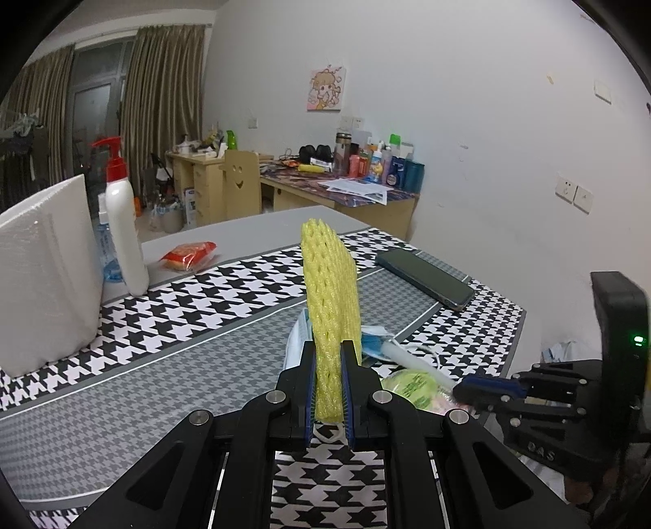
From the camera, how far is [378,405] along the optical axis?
0.074m

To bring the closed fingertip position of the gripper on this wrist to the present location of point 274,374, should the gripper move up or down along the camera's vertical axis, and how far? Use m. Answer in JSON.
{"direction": "down", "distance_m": 0.045}

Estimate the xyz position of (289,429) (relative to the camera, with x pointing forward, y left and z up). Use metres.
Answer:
(0.067, 0.012, -0.045)

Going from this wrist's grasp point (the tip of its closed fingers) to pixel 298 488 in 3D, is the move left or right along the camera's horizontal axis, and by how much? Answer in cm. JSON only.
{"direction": "left", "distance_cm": 1.9}

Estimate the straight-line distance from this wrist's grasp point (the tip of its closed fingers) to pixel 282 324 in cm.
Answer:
13.9

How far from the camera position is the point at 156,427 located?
13.7cm

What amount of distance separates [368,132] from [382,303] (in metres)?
1.160

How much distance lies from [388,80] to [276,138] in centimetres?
103.1

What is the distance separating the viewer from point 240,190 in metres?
1.081

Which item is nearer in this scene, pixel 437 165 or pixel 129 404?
pixel 129 404

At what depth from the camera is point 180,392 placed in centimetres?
17.0

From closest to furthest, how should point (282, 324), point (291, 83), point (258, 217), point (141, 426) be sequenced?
point (141, 426) < point (282, 324) < point (258, 217) < point (291, 83)

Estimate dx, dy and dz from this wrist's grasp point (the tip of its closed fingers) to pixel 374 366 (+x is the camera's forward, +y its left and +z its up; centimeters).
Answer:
(9.6, -4.4, -4.3)

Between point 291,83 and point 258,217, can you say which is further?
point 291,83

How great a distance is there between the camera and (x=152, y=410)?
0.148 metres

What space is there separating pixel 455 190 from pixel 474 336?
907mm

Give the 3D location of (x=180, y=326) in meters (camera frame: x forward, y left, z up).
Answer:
(0.233, 0.157, -0.045)

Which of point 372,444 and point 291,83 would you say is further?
point 291,83

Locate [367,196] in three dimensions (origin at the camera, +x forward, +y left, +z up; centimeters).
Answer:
(80.1, -13.4, 29.3)

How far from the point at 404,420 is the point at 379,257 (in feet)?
1.128

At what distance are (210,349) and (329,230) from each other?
16.2cm

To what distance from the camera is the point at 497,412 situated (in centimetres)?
13.0

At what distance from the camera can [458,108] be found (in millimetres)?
782

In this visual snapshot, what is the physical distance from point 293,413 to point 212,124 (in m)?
3.454

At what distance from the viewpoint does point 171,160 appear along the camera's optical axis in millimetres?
2374

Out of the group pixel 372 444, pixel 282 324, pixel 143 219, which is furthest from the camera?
pixel 143 219

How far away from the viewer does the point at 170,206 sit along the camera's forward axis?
6.396 feet
